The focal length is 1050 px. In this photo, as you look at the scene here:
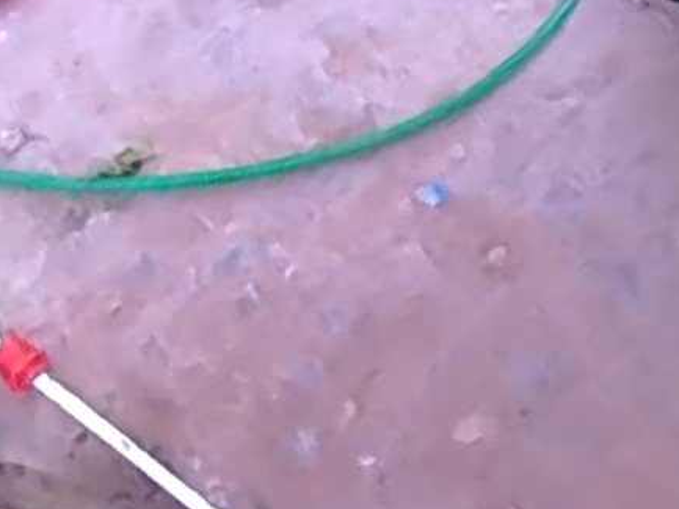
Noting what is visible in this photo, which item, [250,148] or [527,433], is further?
[250,148]

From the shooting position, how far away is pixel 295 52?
0.642 m

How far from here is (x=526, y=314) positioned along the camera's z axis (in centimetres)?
58.1

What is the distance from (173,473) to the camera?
1.890ft

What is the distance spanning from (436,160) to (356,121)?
0.055 m

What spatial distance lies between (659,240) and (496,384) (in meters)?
0.125

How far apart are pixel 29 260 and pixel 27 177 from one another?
0.165ft

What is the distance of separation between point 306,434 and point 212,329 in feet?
0.259

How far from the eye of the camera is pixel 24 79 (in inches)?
25.89

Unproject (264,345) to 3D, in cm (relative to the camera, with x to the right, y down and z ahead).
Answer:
(-4.1, 5.0, 59.3)

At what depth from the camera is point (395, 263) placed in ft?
1.965

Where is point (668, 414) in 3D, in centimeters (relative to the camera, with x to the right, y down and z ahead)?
(18.0, 8.8, 56.5)

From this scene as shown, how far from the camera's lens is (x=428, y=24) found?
64.6 centimetres

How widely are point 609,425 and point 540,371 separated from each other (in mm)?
47

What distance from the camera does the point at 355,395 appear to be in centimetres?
58.3

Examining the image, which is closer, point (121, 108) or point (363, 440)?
point (363, 440)

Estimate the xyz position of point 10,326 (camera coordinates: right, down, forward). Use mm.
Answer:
(-184, 40, 608)

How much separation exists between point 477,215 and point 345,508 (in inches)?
7.05

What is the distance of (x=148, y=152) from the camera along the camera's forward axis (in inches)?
24.74

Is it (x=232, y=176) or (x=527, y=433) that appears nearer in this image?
(x=527, y=433)

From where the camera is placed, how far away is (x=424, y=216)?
60.5cm
